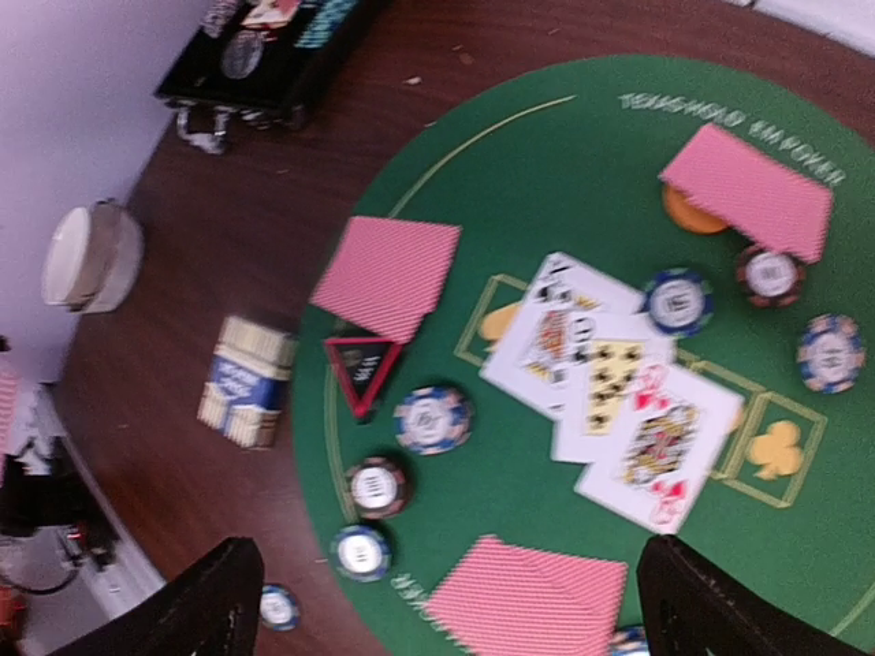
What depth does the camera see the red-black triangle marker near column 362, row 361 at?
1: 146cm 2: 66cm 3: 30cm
3
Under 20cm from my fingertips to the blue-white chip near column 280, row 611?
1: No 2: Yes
1
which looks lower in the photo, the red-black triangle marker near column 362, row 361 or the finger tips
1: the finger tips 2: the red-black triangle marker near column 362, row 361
1
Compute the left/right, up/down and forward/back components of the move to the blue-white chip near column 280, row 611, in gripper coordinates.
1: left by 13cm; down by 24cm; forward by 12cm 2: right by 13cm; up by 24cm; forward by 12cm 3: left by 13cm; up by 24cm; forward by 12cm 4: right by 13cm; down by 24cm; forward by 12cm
1
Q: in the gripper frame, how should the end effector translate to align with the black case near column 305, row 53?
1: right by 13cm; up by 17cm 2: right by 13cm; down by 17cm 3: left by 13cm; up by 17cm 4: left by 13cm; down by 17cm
3
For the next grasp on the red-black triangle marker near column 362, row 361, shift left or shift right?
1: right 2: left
2
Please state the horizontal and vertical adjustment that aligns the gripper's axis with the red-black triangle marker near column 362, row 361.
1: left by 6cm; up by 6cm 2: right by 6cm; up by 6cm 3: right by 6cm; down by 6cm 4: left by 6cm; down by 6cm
4
